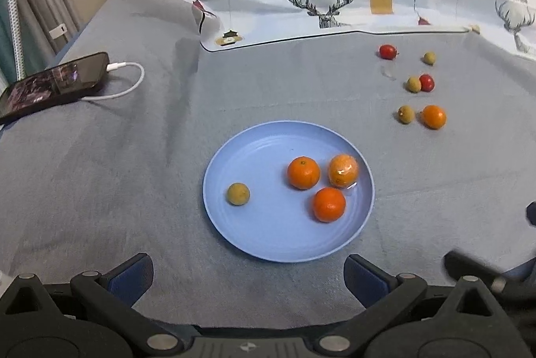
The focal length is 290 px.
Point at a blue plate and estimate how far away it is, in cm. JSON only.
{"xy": [259, 237], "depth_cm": 31.7}
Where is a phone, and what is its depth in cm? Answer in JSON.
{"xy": [50, 87], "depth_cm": 26.3}
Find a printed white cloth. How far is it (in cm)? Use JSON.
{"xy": [338, 8], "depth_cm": 59.7}
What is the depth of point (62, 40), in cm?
61.8
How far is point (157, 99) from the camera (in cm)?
35.8
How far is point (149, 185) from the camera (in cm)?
31.0
